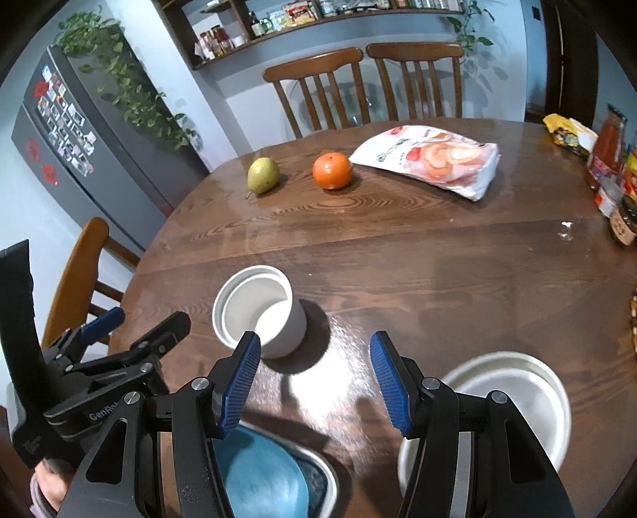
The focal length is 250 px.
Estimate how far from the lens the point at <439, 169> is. roughly 27.1 centimeters
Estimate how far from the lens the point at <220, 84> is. roughly 97.1 centimeters
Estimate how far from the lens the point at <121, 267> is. roughly 140.6 centimeters
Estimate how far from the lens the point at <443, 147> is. roughly 27.6 centimeters
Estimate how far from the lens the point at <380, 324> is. roughly 23.5 centimeters
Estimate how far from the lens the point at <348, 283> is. roughly 27.1 centimeters
